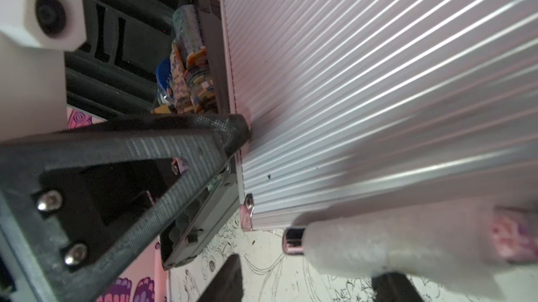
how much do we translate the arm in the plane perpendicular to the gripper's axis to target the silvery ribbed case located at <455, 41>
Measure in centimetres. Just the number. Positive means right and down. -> [4, -7]
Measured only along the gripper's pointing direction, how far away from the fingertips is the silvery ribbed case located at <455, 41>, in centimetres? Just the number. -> 1
